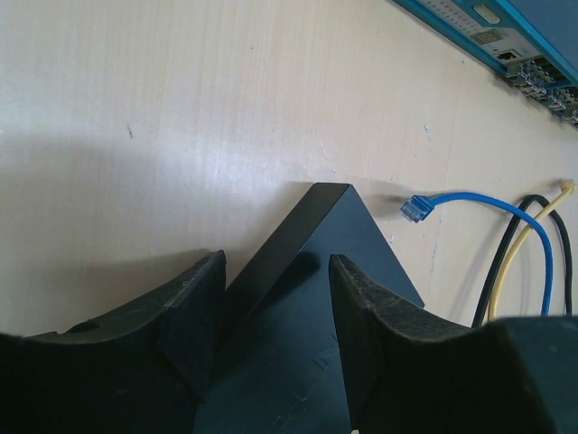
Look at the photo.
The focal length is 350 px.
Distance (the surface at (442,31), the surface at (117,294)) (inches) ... 9
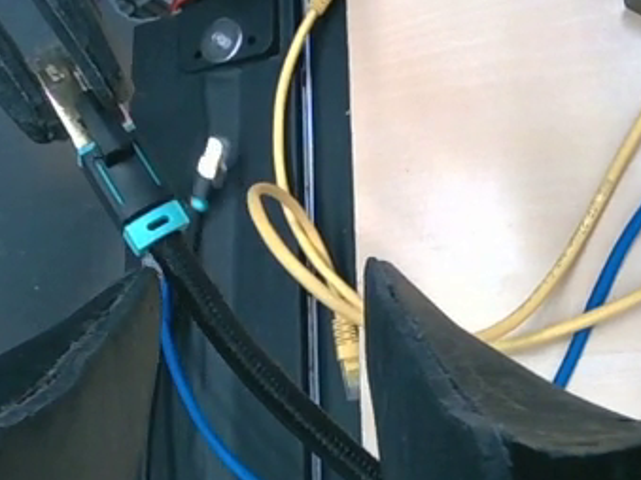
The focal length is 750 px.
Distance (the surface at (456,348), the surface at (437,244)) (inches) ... 11
